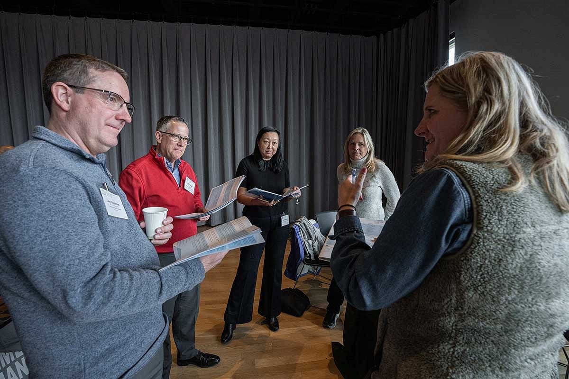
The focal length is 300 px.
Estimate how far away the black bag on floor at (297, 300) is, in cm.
280.1
